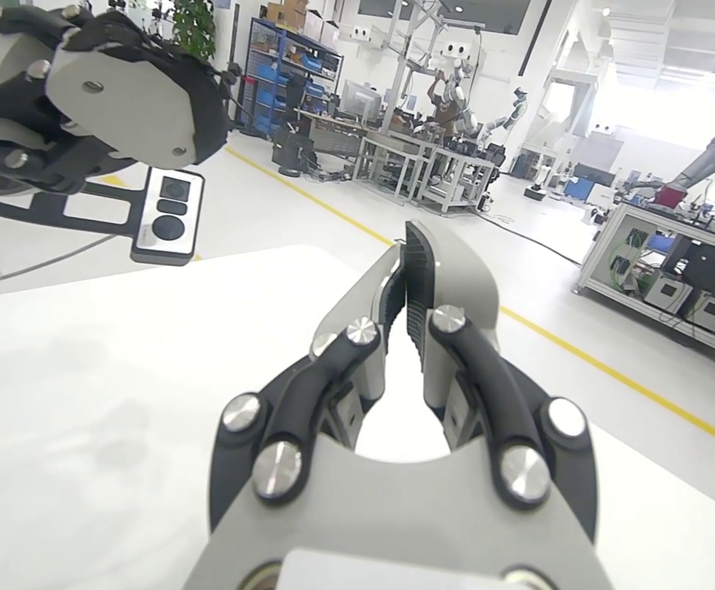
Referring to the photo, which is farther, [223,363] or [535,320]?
[535,320]

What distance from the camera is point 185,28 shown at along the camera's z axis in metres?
4.447

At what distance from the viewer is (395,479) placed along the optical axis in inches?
2.53

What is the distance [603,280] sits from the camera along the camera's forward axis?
2.749m

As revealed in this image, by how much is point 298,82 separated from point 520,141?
14.114ft

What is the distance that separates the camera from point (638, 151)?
15.304 ft

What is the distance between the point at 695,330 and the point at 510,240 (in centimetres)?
197.1

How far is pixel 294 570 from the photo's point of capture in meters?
0.056

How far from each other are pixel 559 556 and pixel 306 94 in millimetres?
5128

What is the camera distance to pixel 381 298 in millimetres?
99

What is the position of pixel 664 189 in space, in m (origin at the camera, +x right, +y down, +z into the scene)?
(2.785, -0.937, 2.444)

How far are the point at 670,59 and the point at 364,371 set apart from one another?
25.625 ft

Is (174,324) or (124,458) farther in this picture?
(174,324)

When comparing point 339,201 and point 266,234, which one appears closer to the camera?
point 266,234

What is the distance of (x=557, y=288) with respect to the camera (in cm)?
286.1

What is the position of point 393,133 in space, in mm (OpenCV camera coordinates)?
(501, -2209, 4088)

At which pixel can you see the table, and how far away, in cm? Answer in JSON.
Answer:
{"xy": [54, 356], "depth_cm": 43.4}

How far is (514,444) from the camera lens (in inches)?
2.50
